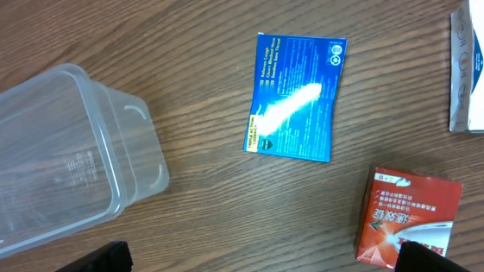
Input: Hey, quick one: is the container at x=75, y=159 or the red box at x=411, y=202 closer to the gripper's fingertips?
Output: The red box
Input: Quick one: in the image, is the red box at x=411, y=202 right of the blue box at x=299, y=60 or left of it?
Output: Right
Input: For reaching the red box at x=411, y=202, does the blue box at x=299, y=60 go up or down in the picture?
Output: Down
